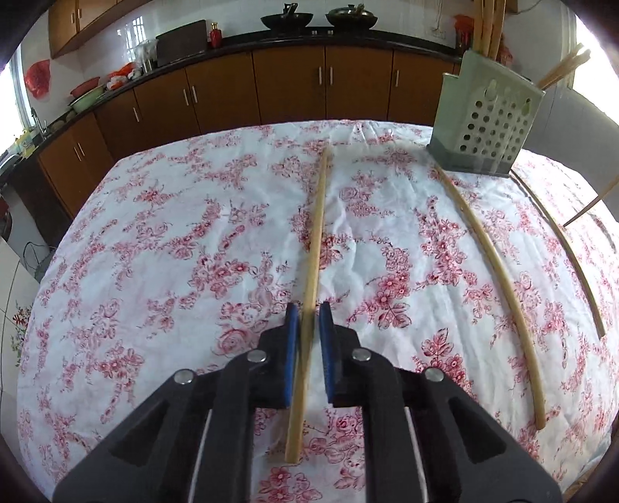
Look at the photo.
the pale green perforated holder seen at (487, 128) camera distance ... 6.9 inches
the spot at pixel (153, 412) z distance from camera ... 1.9 inches
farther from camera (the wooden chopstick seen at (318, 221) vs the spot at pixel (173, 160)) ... the spot at pixel (173, 160)
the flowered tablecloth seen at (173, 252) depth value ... 6.3 inches
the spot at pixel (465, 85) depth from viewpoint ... 5.8 inches
